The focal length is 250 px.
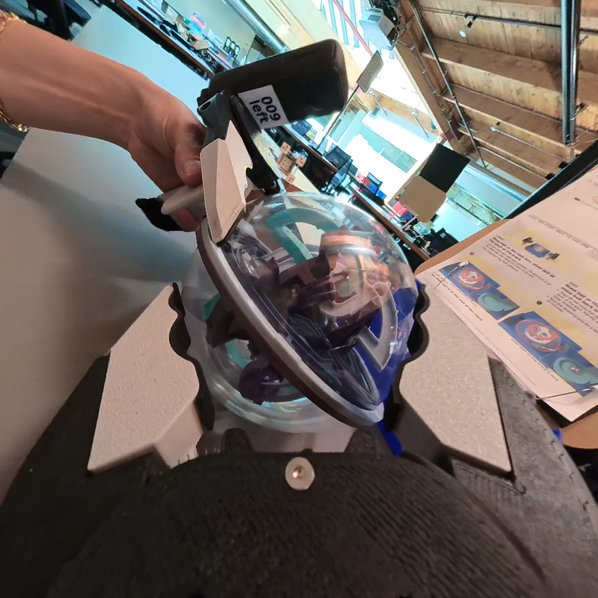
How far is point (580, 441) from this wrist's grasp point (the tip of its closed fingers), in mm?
428

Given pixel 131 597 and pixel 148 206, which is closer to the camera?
pixel 131 597

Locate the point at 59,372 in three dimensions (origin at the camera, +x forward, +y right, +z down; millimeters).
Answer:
(139, -133, 41)

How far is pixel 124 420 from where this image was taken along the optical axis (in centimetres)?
6.3

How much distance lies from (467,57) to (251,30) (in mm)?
4028

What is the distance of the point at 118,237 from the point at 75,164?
11.9 centimetres

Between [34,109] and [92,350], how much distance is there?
0.189 meters

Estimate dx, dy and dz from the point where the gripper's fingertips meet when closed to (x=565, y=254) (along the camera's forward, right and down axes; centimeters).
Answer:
(25.8, 43.6, -5.8)

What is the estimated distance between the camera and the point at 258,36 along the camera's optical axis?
195.48 inches

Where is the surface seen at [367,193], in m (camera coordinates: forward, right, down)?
(4.676, 1.274, -1.959)

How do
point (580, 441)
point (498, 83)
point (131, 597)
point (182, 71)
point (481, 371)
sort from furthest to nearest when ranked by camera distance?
point (498, 83) → point (182, 71) → point (580, 441) → point (481, 371) → point (131, 597)

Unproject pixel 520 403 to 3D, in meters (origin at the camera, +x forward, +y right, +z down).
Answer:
(0.067, 0.060, 0.028)

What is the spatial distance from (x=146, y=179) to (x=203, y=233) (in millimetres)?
290

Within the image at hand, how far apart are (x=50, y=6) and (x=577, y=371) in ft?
5.089

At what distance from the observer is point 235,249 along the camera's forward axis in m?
0.121

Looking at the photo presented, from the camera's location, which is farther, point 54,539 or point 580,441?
point 580,441

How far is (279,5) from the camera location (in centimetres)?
481.3

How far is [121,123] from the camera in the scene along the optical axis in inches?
7.87

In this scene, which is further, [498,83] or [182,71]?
[498,83]

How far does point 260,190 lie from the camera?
0.236m

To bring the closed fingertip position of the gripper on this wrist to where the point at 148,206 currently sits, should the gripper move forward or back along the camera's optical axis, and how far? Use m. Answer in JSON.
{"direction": "forward", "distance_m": 0.062}

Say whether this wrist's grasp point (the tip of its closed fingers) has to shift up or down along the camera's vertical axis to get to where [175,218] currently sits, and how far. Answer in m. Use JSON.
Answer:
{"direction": "up", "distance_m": 0.057}

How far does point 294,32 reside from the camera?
16.316 feet

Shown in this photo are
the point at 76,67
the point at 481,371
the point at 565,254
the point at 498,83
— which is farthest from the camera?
the point at 498,83

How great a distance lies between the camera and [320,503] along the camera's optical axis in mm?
46

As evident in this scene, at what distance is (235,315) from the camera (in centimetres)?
10.8

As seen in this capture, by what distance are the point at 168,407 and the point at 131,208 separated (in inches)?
11.31
